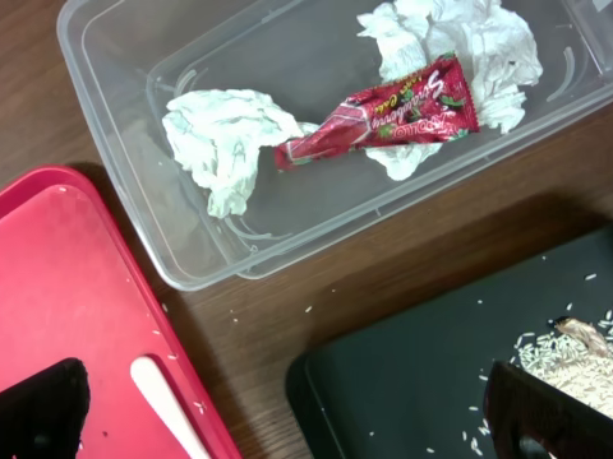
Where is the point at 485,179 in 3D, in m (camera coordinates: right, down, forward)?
(0.128, -0.036, 0.301)

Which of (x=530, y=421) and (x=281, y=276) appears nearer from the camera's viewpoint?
(x=530, y=421)

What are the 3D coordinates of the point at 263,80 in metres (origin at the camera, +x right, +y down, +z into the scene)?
(-0.033, -0.115, 0.318)

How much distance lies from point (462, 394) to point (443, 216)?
12.7 centimetres

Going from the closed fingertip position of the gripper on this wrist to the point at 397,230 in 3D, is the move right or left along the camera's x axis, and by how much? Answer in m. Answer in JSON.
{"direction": "right", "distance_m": 0.071}

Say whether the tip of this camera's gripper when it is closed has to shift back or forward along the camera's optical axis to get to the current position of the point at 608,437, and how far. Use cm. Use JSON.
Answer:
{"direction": "back", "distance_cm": 3.1}

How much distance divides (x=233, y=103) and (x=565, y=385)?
0.30 m

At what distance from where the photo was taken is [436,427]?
297 millimetres

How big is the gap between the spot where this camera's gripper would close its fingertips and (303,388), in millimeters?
226

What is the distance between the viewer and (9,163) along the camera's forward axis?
13.47 inches

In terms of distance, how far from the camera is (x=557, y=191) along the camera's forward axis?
296mm

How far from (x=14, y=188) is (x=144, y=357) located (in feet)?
0.57

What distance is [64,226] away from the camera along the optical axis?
33.4 centimetres

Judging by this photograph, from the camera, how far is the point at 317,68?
1.030 feet

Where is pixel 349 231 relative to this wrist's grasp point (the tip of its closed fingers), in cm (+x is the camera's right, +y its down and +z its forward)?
(3.6, -3.3, 21.3)

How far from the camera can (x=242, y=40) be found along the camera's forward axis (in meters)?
0.32

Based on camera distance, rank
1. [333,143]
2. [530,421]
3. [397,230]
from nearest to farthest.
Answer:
1. [530,421]
2. [333,143]
3. [397,230]

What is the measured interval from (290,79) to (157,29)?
0.10 metres

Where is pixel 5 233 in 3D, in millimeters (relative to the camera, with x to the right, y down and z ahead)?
(-257, 4, 339)

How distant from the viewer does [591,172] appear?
0.965 feet

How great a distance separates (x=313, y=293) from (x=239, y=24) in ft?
0.71

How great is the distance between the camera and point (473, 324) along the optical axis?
0.30 meters

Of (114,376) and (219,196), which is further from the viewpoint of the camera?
(114,376)

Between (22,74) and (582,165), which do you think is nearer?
(582,165)

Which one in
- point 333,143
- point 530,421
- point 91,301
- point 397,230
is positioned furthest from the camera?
point 91,301

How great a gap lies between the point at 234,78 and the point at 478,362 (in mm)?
277

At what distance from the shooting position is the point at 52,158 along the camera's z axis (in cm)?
33.8
